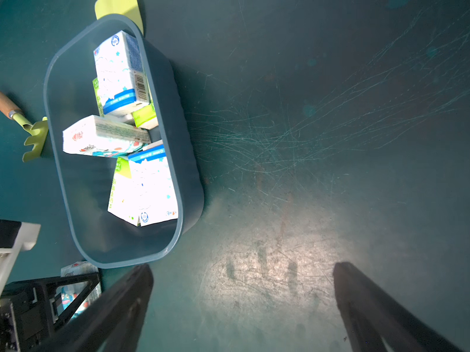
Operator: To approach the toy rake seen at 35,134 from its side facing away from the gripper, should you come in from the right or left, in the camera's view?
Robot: Left.
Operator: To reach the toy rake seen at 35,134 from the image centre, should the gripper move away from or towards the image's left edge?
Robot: Towards.
